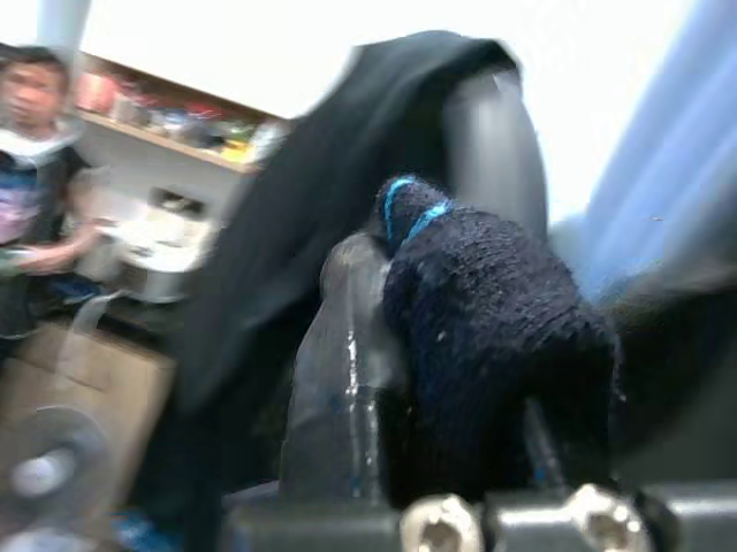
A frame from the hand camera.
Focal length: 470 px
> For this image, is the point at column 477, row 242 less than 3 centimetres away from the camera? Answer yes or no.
no
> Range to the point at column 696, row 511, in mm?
60 millimetres
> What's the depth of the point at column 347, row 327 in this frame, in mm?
65 millimetres
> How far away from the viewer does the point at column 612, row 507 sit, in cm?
6.4 centimetres
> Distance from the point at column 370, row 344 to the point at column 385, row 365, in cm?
0.3 centimetres
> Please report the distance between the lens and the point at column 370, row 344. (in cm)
6.4 centimetres
